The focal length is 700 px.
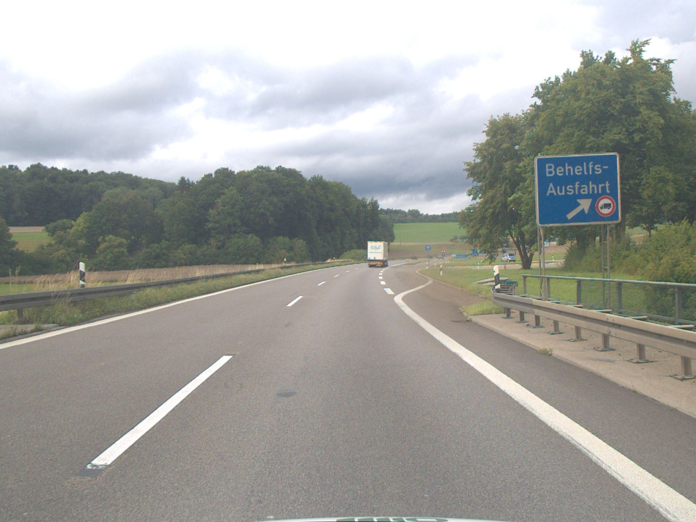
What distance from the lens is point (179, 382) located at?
863cm

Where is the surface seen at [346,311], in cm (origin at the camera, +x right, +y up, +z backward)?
(-4, -140, -2042)

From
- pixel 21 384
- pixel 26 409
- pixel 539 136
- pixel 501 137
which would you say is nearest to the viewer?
pixel 26 409

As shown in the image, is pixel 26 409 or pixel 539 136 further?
pixel 539 136

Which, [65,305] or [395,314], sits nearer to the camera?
[65,305]

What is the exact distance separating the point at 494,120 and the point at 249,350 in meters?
65.4

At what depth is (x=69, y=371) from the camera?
30.6 feet

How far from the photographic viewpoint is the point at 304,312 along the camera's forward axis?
19972 millimetres

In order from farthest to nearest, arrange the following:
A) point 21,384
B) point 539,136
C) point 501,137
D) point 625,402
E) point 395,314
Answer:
point 501,137 > point 539,136 > point 395,314 > point 21,384 > point 625,402

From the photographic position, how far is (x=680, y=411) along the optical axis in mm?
7093

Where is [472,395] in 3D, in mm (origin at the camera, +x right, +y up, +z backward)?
(1421, -1464, -8016)

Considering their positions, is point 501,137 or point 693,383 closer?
point 693,383

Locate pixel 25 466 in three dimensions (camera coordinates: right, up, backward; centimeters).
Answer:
(-231, -140, -505)

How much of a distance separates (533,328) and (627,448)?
9.07m

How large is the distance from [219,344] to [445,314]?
929 centimetres

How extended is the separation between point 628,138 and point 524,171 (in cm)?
2038

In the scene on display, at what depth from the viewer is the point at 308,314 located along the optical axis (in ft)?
63.3

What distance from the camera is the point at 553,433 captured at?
20.2ft

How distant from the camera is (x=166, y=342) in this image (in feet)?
41.8

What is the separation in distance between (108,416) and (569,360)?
7000 millimetres

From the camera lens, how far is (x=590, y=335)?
42.6 feet

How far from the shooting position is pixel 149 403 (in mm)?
7274

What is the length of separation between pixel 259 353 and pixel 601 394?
5.42 m
